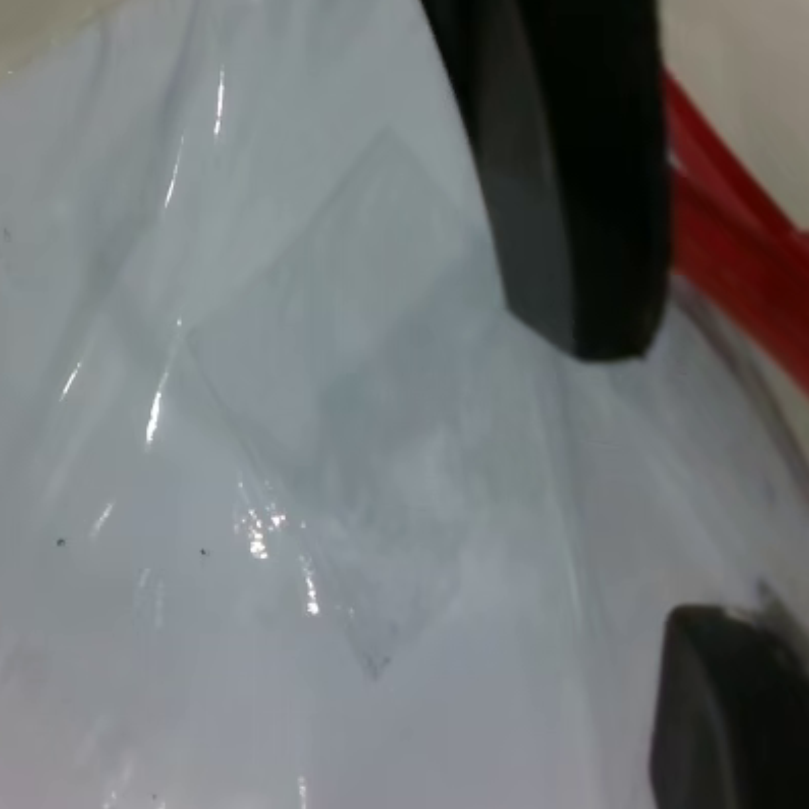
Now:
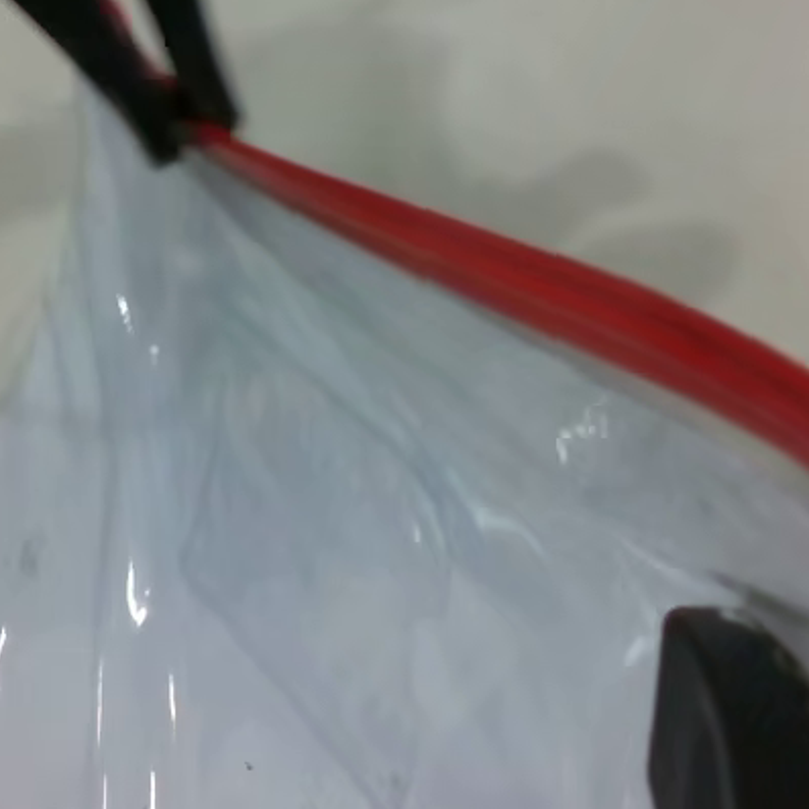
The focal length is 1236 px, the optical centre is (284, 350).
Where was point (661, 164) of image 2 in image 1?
out of view
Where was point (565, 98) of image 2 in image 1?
out of view
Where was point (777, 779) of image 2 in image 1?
on the gripper
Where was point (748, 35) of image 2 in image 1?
out of view
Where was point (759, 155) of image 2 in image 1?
out of view
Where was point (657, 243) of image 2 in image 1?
out of view
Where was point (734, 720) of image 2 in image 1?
on the gripper
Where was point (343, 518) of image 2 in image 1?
out of view
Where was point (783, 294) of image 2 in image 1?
out of view
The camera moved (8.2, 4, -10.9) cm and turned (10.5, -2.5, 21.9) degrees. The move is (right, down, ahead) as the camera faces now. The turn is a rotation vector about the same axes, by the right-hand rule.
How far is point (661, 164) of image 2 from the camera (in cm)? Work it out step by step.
In image 1: out of view, so can't triangulate
Estimated depth: about 34.2 cm
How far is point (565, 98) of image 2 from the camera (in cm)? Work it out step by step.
In image 1: out of view, so can't triangulate
Estimated depth: about 37.3 cm
